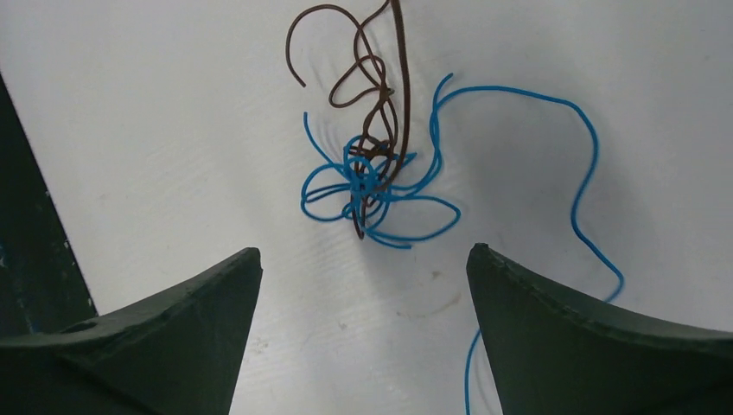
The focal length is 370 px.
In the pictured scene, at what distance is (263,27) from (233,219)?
0.111m

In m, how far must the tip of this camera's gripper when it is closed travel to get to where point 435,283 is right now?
0.061

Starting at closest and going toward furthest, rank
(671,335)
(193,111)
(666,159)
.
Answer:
(671,335)
(666,159)
(193,111)

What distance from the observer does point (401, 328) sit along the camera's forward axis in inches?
7.93

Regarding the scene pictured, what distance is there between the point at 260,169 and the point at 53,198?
0.171 meters

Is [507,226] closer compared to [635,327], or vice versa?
[635,327]

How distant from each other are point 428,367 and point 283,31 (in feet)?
0.655

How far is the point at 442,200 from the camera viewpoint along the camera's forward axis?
18.9cm

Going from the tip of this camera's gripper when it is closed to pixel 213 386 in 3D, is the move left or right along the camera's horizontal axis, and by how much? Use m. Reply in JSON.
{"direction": "left", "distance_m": 0.041}

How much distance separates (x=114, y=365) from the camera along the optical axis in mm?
63

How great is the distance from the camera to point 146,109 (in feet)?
0.771

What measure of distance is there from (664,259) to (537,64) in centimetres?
10.5

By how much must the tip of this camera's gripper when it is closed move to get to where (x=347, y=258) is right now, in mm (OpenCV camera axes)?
(-10, 9, 57)

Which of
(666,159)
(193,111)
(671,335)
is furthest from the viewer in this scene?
(193,111)

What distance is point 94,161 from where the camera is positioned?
25.1cm

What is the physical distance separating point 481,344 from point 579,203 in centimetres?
8.4

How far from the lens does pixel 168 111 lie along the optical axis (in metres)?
0.231

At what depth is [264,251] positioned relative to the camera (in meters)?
0.220

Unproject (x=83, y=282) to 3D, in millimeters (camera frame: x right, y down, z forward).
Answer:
(-203, 51, 264)

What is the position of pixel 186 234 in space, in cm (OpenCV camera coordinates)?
(-11.4, 1.5, 23.5)

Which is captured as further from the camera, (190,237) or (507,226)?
(190,237)

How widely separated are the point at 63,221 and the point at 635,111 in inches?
13.95

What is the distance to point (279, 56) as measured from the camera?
0.207 m

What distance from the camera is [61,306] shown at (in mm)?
272

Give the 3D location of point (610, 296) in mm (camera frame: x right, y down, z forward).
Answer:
(113, 40, 172)

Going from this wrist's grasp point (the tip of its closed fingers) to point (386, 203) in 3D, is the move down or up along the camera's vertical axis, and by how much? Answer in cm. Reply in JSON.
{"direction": "up", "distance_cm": 2.2}

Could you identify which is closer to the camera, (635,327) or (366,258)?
(635,327)
